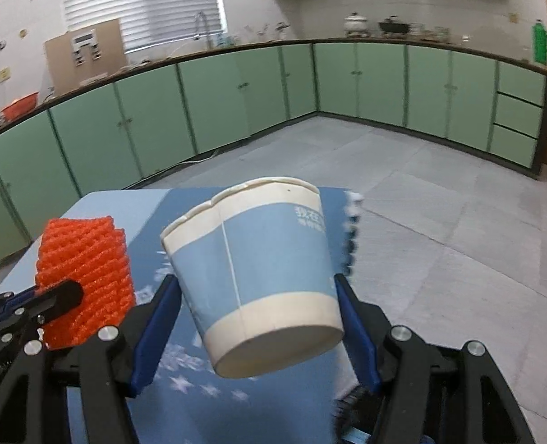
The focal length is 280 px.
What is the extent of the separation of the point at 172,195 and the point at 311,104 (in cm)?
233.7

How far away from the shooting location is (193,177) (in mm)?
1770

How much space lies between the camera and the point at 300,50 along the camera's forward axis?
2.138 m

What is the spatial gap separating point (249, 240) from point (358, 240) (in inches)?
42.30

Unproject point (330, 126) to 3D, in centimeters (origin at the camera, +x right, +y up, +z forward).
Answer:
(50.9, 83.3, 230.4)

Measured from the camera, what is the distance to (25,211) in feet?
3.740

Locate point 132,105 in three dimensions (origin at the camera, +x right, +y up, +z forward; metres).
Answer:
(-0.866, 0.719, 1.443)

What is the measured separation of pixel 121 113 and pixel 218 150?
2.741 feet

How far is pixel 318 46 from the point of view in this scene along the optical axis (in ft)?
7.086

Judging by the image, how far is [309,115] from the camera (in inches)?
101.34

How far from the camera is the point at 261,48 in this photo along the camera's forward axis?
1871 millimetres

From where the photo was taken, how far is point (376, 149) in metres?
1.825

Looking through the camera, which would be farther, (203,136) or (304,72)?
(304,72)

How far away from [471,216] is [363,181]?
0.640 m

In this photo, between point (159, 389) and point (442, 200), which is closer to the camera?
point (159, 389)

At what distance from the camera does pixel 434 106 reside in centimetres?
169.6

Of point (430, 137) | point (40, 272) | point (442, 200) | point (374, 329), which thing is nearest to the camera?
point (374, 329)

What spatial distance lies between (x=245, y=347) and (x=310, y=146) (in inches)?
79.21

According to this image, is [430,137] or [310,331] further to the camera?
[430,137]

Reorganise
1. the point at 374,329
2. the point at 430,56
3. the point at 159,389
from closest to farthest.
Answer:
the point at 374,329, the point at 159,389, the point at 430,56

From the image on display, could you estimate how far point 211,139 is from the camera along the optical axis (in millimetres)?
1933

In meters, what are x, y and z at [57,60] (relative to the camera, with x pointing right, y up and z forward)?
(-1.355, 1.019, 1.115)

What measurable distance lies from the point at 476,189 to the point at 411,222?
59.9 cm
